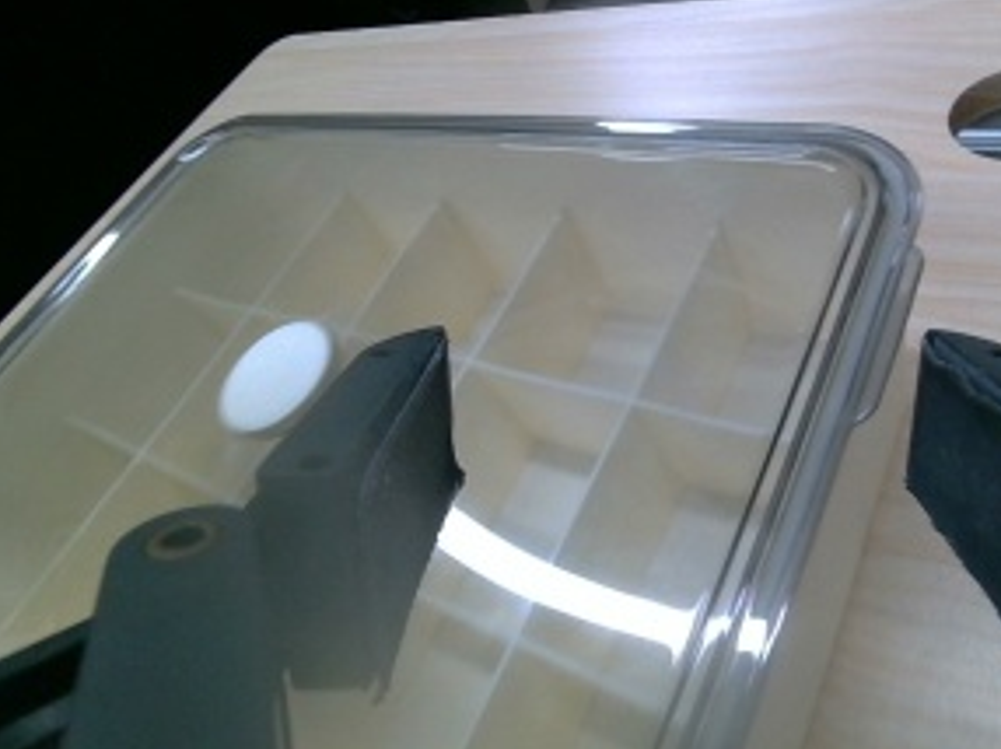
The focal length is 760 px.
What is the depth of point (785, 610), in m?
0.126
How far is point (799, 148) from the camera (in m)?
0.190
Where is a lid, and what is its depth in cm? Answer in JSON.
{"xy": [575, 264], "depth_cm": 25.7}
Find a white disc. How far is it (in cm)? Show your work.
Position in the image: (278, 376)
Opposite edges: (226, 426), (323, 329)
Span in the image = sqrt((323 - 226)^2 + (426 - 329)^2) = 137 px
Physical span: about 3.5 cm
Depth = focal length * physical span / span in the image = 760 * 3.5 / 137 = 19.4 cm
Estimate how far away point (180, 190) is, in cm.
31.1
